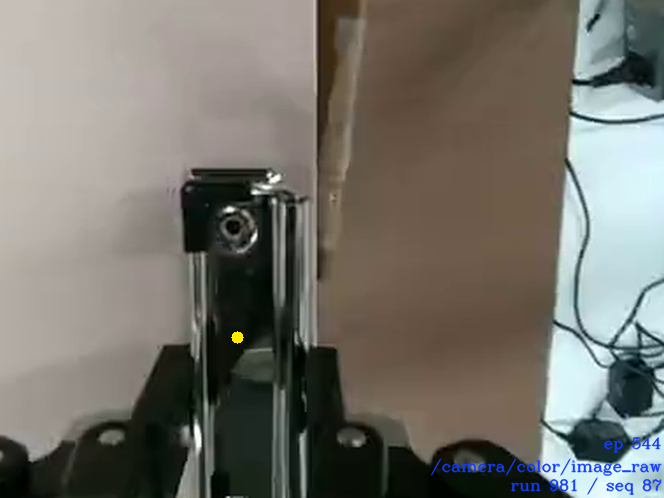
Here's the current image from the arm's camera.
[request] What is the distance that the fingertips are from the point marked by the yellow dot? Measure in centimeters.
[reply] 1.8 centimeters
